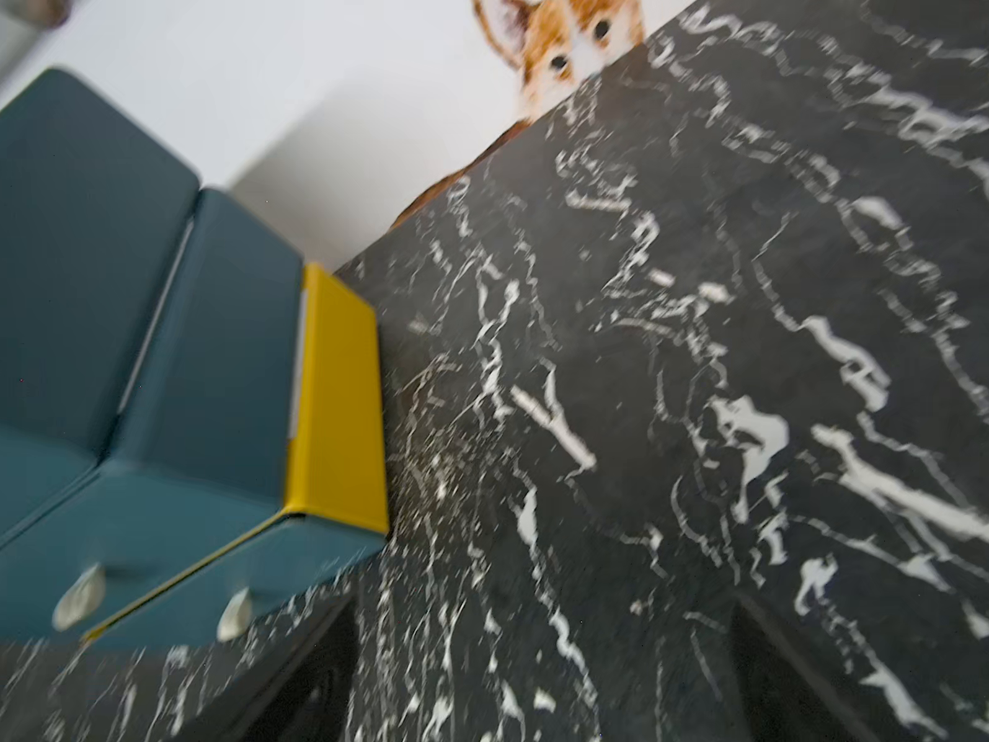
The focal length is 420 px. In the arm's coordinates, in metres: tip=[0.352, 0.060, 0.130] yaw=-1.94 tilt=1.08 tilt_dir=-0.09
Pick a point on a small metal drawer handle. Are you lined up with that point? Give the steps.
Small metal drawer handle: at (237, 613)
Spot straight below the gripper: (666, 635)
Error right in the image ~ -0.247 m
Error up in the image ~ 0.009 m
Image right, in the arm's axes = (cos(yaw), sin(yaw)) = (cos(-1.94), sin(-1.94)) = (-0.361, -0.933)
Image up, in the arm's axes = (-sin(yaw), cos(yaw)) = (0.933, -0.361)
Move = error right * image right + error up * image up = -0.247 * (-0.361, -0.933) + 0.009 * (0.933, -0.361) = (0.098, 0.227) m
Goal = tip + move = (0.352, 0.060) + (0.098, 0.227) = (0.450, 0.287) m
Distance to move = sqrt(0.098**2 + 0.227**2) = 0.247 m
Lined up (within 0.02 m)? 0.247 >= 0.02, so no
